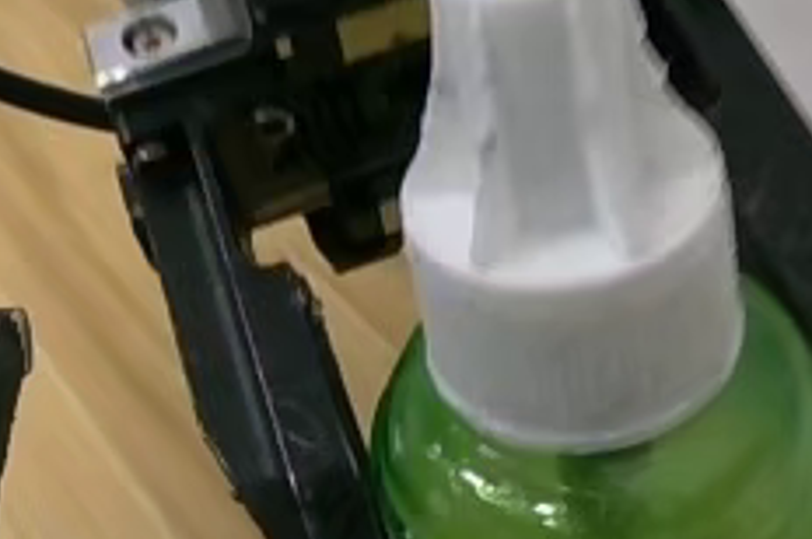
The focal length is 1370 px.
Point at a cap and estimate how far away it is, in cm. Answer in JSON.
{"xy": [568, 225], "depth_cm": 9.6}
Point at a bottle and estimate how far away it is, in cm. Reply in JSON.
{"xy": [607, 435], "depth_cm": 10.6}
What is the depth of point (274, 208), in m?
0.168
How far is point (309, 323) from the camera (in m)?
0.151
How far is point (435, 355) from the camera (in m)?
0.110
